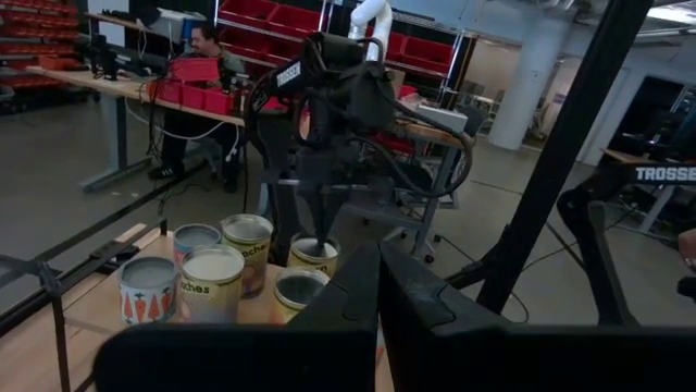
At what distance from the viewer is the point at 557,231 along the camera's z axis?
12.115 feet

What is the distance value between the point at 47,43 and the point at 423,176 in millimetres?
4308

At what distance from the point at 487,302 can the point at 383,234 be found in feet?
7.248

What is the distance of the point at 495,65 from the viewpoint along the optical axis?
16.465ft

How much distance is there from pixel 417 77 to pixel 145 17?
3182 mm

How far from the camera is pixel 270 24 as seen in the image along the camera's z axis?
3919 mm

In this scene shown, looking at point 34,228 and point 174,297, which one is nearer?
point 174,297

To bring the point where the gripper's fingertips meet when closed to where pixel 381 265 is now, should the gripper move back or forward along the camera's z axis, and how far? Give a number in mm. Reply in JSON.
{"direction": "back", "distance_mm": 23}

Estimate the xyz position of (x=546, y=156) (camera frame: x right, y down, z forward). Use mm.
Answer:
(280, -61, 500)

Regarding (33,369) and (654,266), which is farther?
(654,266)

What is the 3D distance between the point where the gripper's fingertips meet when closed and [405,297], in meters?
0.037

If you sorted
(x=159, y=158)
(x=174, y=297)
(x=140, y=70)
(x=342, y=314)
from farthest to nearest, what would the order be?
(x=159, y=158), (x=140, y=70), (x=174, y=297), (x=342, y=314)

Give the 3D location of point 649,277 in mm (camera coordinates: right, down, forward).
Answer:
(2762, 720, 3212)

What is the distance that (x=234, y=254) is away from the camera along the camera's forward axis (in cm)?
40.9

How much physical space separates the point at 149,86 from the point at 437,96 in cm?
279.0

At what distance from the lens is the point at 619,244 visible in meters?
3.781

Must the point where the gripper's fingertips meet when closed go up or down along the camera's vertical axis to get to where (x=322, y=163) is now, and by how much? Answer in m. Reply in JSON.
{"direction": "up", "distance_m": 0.062}

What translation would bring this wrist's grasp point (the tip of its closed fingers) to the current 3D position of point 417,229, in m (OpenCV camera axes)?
(0.415, 0.173, 2.135)

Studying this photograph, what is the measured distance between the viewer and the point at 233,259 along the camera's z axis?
0.399 meters

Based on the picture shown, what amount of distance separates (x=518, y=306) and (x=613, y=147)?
418.7 centimetres

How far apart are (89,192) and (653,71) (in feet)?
21.405

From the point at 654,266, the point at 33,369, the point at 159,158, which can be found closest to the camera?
the point at 33,369

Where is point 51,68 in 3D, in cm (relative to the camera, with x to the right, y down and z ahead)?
(-195.9, -85.8, 228.7)

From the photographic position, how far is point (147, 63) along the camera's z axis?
227.0 centimetres

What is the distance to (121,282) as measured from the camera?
1.283 feet

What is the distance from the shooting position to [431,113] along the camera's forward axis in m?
2.062
